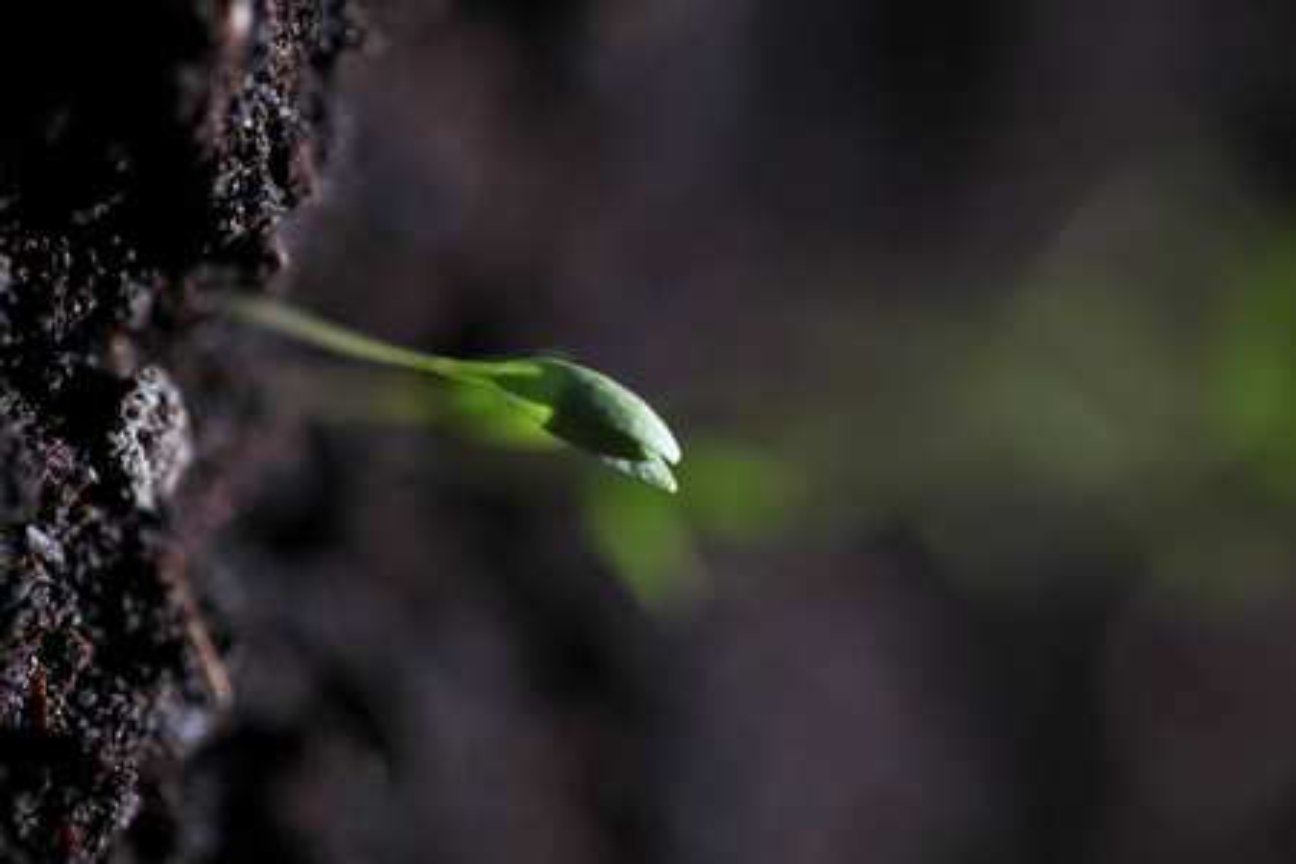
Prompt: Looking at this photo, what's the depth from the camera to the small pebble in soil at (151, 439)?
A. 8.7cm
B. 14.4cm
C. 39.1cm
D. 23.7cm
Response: A. 8.7cm

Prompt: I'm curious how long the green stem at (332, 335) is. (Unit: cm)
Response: 1.3cm

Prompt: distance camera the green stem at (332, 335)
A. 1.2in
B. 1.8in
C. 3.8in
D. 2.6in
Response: C. 3.8in

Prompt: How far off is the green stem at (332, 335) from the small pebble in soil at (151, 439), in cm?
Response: 1.3cm

